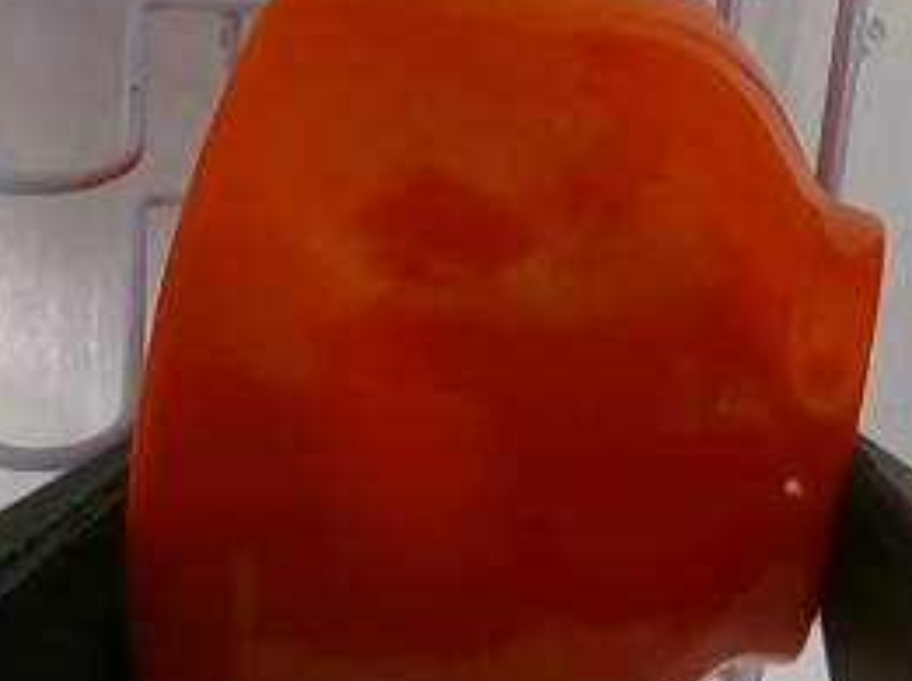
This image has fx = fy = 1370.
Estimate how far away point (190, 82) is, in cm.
22.4
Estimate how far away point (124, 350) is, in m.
0.23
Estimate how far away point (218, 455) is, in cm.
11.6
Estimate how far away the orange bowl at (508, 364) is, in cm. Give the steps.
Real span ≈ 6.6 cm
Edge pixels: (158, 309), (853, 448)
Span in pixels = sqrt((853 - 158)^2 + (448 - 309)^2) = 709 px
Distance = focal length * real span / span in pixels = 1370 * 6.6 / 709 = 12.8 cm
